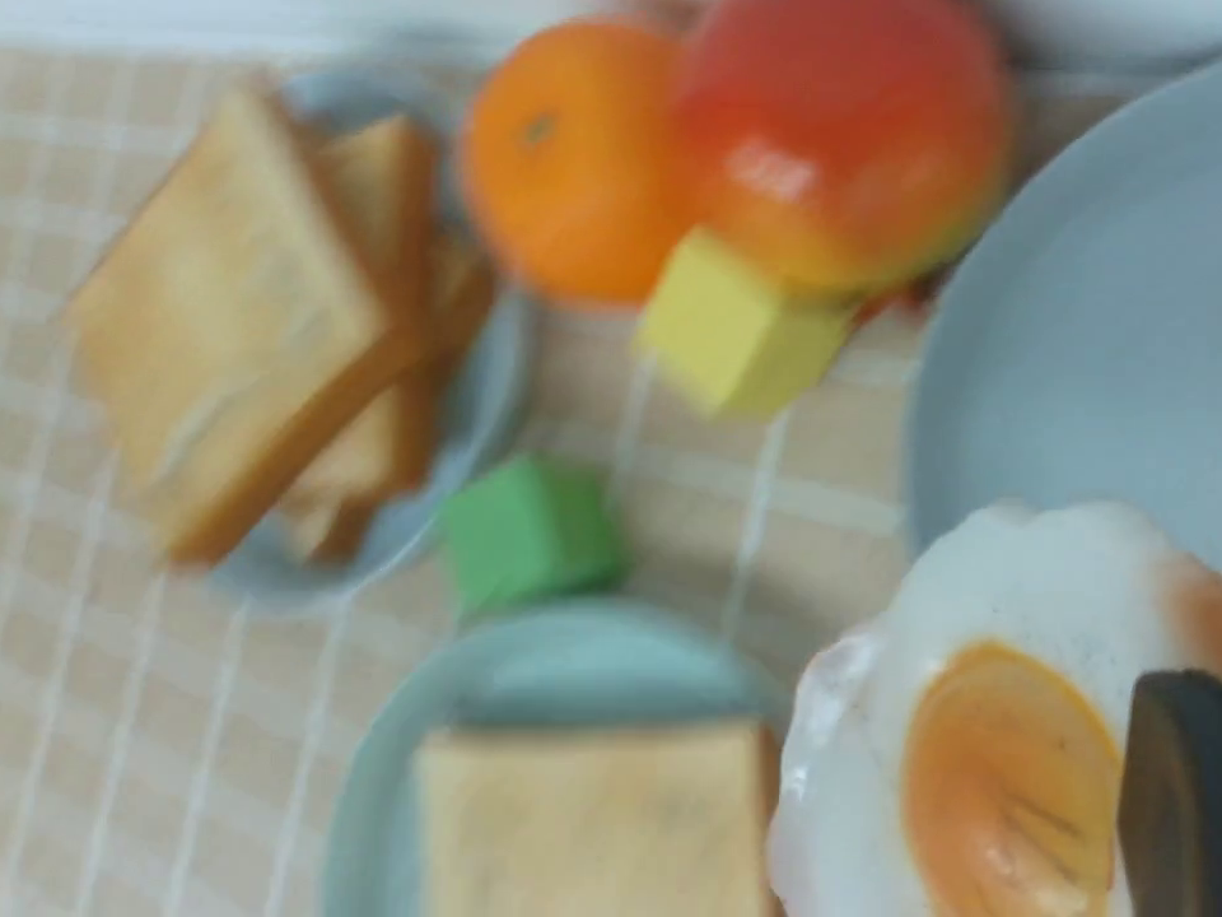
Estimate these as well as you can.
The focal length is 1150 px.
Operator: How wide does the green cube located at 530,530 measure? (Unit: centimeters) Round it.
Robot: 5 cm
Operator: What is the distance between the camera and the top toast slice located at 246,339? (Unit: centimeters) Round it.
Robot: 36 cm
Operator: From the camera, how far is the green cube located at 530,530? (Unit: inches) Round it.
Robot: 12 in
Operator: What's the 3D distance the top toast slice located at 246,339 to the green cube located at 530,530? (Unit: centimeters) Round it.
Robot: 12 cm
